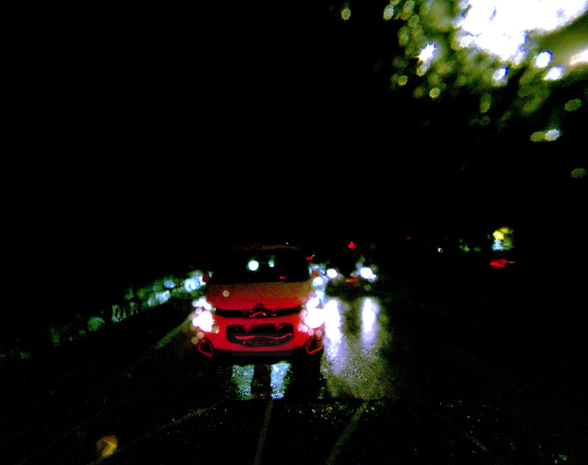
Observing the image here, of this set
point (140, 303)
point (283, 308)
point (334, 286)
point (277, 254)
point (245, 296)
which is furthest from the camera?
point (334, 286)

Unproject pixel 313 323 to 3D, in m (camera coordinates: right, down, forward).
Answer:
(0.25, 1.16, 3.55)

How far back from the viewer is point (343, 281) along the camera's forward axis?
36.7 feet

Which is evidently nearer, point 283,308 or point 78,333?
point 283,308

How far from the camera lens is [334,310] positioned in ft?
26.6

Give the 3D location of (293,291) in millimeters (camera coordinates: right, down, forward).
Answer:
(-7, 838, 3984)

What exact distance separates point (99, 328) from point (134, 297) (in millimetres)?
1258

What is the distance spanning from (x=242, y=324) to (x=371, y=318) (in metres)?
4.60

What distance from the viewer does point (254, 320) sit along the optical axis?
11.0 ft

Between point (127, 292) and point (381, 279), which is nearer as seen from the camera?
point (127, 292)

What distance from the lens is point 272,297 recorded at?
12.7ft

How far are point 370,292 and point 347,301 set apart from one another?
0.99m

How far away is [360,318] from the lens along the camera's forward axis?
7.11m

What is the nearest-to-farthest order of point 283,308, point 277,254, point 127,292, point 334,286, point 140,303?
point 283,308, point 277,254, point 127,292, point 140,303, point 334,286

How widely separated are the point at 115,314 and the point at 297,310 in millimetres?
3933

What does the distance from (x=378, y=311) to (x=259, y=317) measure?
17.5ft

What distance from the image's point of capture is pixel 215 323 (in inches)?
131

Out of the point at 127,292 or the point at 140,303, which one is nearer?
the point at 127,292

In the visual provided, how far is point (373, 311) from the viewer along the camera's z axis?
7949mm

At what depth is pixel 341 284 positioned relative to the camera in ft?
36.7

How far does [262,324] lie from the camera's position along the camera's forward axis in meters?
3.28

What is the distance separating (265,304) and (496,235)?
8507 cm

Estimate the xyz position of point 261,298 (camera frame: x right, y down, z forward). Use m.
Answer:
(-0.44, 0.91, 3.82)
